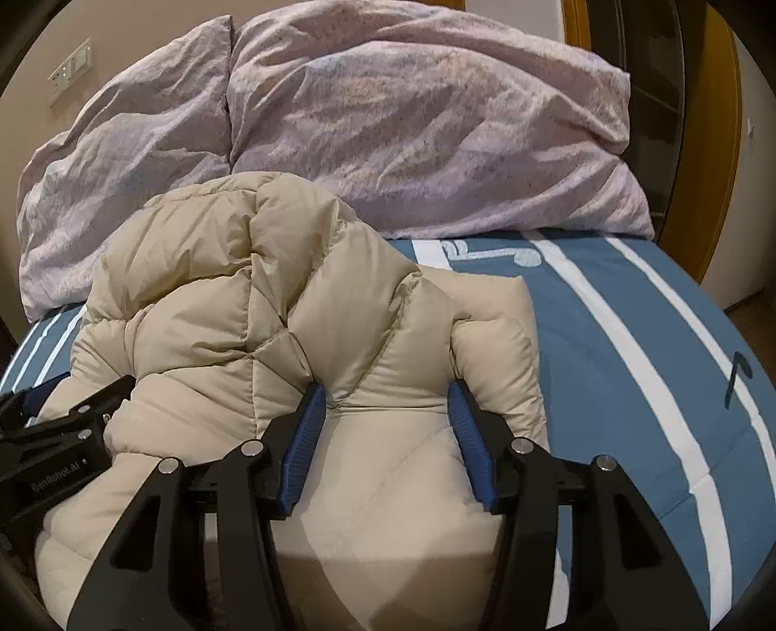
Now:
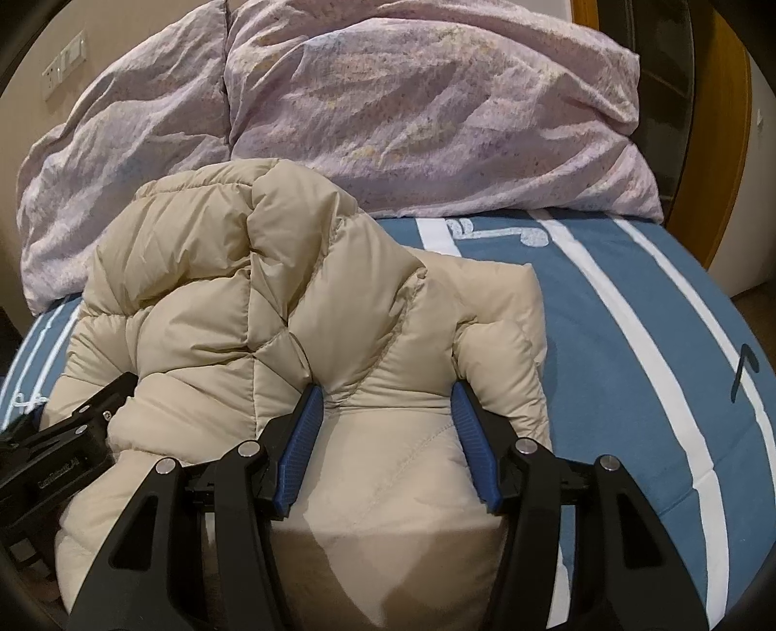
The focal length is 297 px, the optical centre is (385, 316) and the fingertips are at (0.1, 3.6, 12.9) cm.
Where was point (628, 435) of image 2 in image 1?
[622, 442]
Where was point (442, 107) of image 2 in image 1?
[438, 130]
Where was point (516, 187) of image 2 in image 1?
[510, 209]
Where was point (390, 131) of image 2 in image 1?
[387, 154]
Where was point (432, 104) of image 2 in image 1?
[428, 127]
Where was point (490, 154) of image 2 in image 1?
[484, 177]
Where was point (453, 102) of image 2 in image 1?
[449, 126]
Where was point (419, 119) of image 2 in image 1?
[416, 142]
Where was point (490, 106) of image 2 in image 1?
[485, 129]
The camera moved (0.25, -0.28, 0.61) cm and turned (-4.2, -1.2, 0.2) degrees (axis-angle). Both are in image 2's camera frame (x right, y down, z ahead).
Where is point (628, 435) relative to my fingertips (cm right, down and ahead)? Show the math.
Same point in image 1: (622, 442)
Lens distortion: too large to triangulate
Depth ≈ 11.9 cm
Right of the camera ≈ 14.1 cm
Down from the camera ≈ 6.9 cm
Offset = (right, down, depth) − fingertips = (14.1, 6.9, 11.9) − (0.1, 3.6, 12.9) = (14.0, 3.3, -1.0) cm
Between the fingers? no
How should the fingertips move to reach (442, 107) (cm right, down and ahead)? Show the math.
Same point in image 1: (438, 130)
Lens distortion: too large to triangulate
Depth ≈ 22.3 cm
Right of the camera ≈ 5.3 cm
Down from the camera ≈ -19.5 cm
Offset = (right, down, depth) − fingertips = (5.3, -19.5, 22.3) − (0.1, 3.6, 12.9) = (5.2, -23.1, 9.4) cm
Between the fingers? no
